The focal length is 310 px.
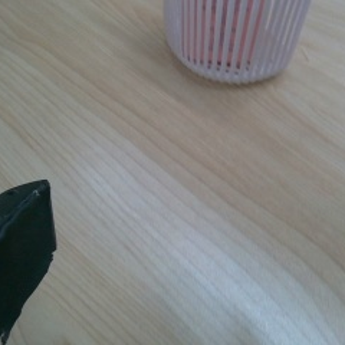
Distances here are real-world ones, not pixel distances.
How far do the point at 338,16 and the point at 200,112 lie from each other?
20.0 cm

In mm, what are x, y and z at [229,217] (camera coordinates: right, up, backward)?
(35, -28, -194)

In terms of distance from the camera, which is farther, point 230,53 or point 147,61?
point 147,61

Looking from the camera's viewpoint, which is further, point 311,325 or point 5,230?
point 311,325

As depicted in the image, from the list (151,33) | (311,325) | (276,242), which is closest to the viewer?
(311,325)

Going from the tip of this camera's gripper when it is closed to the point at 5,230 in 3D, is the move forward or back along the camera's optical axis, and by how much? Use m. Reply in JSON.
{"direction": "back", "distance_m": 0.046}

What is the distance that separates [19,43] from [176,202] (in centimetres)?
23.2

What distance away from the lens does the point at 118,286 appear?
0.566 feet

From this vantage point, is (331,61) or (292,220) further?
(331,61)

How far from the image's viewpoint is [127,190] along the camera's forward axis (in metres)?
0.21

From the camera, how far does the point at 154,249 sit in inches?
7.24

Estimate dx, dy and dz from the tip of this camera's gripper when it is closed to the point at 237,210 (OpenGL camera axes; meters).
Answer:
(0.031, -0.018, -0.084)

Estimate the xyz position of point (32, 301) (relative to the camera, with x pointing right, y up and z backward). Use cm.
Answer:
(-7.6, -7.0, -16.9)

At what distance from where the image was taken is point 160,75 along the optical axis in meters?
0.27

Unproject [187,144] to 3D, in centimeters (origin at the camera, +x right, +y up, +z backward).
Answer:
(1.1, 2.0, -22.7)

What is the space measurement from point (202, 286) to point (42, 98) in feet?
0.64

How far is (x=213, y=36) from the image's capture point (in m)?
0.22

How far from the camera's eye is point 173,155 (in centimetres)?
22.1

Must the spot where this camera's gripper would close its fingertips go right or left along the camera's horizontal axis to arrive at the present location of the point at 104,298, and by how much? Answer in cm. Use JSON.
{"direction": "left", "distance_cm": 4.7}

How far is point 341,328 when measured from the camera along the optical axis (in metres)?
0.16

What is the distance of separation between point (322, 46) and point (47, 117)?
0.25 metres

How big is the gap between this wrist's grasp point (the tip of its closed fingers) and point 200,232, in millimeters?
83

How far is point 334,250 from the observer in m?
0.18

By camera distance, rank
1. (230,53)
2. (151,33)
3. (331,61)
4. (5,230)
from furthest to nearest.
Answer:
(151,33)
(331,61)
(230,53)
(5,230)

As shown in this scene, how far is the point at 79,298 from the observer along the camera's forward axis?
17.0cm

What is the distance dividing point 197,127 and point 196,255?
3.88 inches
